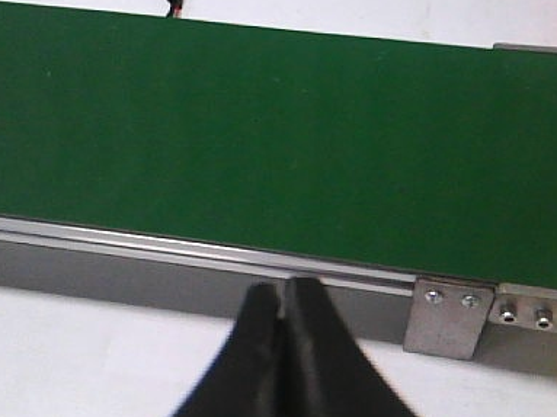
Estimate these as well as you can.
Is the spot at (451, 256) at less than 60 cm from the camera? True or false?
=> True.
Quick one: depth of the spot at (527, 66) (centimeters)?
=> It's roughly 38.1 cm from the lens.
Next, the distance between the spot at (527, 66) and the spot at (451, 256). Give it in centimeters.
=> approx 13.0 cm
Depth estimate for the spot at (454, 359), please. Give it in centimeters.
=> 36.3 cm, roughly.
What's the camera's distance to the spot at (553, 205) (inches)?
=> It's about 13.0 in away.
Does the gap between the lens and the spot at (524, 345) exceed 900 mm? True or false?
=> False.
